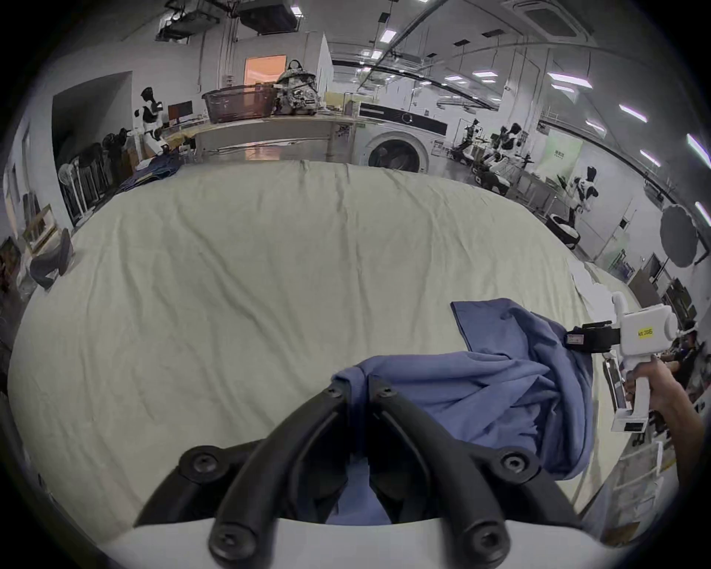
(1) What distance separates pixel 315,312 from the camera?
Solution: 9.9 inches
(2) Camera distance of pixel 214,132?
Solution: 22.1 inches
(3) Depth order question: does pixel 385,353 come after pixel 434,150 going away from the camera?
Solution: no
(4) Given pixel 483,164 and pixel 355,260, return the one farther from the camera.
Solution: pixel 483,164
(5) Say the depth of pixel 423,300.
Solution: 11.6 inches
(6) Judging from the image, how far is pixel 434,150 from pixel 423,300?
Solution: 52.0 inches
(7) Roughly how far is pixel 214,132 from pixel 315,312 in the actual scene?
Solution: 34.2 inches
